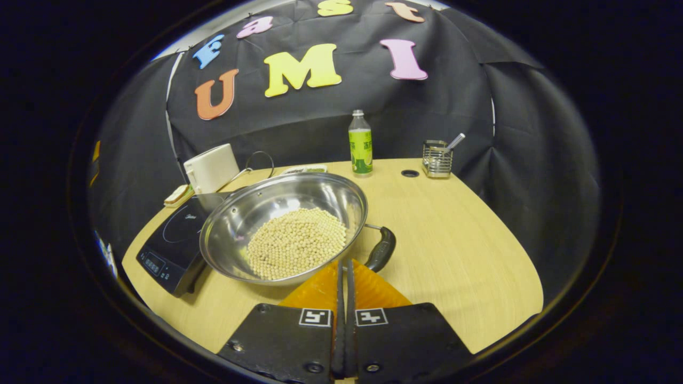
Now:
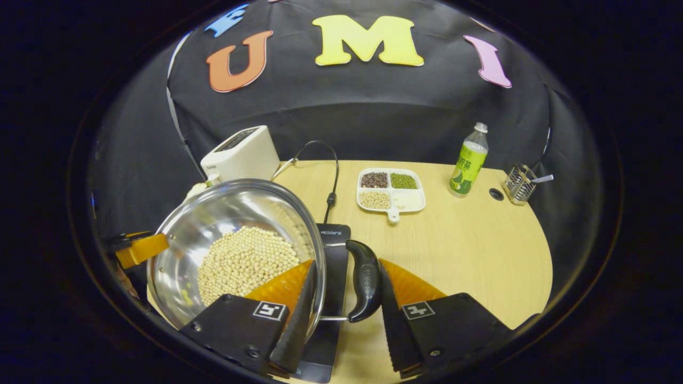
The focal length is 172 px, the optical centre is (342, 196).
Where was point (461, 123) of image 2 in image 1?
[380, 123]
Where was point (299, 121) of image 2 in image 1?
[256, 141]
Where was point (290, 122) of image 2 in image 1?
[249, 143]
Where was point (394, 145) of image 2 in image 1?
[326, 152]
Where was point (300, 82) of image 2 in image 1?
[255, 111]
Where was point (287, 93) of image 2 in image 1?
[247, 120]
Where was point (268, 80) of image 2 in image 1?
[235, 111]
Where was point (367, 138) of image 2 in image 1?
[304, 150]
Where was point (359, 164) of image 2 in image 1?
[291, 167]
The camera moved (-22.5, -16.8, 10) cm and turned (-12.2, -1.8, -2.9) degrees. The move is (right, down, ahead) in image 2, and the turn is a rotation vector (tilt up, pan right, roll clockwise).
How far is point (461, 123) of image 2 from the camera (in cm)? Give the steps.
Match in image 1: (380, 123)
Lens distortion: too large to triangulate
Estimated depth ≈ 47.6 cm
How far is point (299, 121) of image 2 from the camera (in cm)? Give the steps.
Match in image 1: (256, 141)
Lens distortion: too large to triangulate
Estimated depth ≈ 55.3 cm
